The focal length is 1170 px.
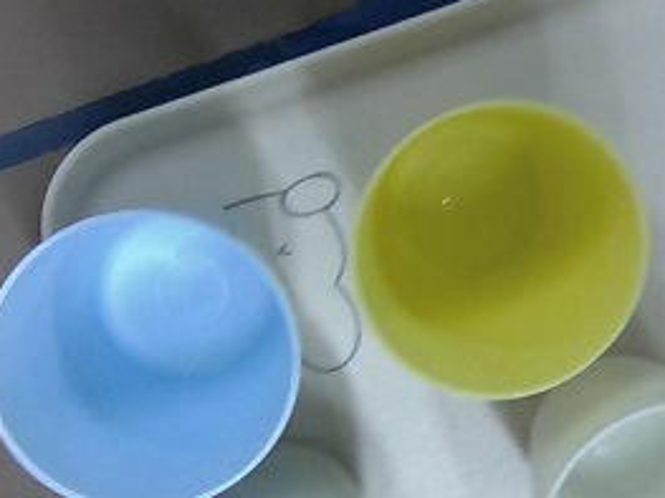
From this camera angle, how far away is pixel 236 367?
369mm

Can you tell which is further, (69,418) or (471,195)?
(471,195)

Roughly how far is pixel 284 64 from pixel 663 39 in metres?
0.119

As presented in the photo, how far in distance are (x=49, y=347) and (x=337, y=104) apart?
0.361 ft

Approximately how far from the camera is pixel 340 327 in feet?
1.244

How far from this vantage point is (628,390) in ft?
1.071

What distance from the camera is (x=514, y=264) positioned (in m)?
0.356

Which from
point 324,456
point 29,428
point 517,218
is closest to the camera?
point 29,428

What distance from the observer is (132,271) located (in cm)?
37.4

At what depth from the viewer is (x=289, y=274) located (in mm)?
376

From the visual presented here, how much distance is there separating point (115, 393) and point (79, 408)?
2.0cm

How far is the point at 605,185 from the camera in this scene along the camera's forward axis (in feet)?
0.995

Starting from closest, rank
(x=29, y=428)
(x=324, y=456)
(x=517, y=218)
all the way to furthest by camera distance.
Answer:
(x=29, y=428), (x=517, y=218), (x=324, y=456)

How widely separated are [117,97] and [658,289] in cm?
18.1

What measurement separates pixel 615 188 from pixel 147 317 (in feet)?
0.516

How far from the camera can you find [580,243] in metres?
0.331

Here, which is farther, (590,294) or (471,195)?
(471,195)

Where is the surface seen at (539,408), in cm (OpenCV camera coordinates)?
(6.7, 5.1, 37.4)

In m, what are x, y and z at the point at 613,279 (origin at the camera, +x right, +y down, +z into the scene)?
(0.074, 0.008, 0.304)

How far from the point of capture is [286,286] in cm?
37.6

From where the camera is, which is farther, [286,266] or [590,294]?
[286,266]

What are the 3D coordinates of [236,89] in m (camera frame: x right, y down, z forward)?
(-0.029, -0.048, 0.362)

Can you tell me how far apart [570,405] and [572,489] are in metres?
0.042
